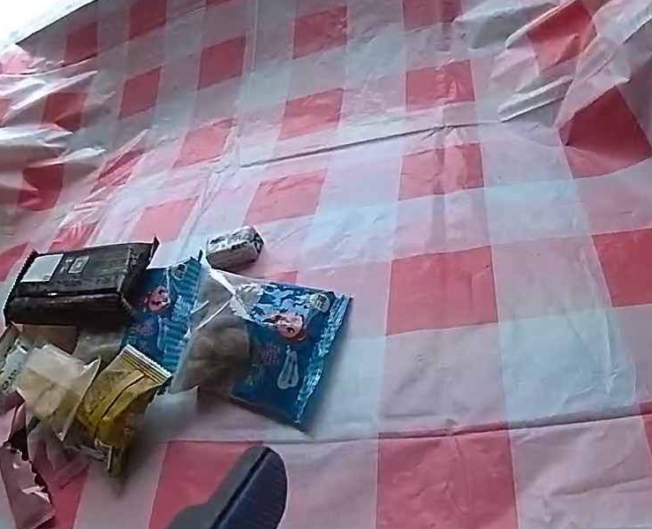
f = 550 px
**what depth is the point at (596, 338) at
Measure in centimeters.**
22.3 centimeters

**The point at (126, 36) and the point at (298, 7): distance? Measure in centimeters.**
23.8 centimeters

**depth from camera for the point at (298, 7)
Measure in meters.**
0.529 meters

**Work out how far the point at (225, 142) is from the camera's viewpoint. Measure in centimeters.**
48.8 centimeters

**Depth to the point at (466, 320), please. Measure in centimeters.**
25.8 centimeters

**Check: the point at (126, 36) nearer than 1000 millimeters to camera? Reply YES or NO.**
YES

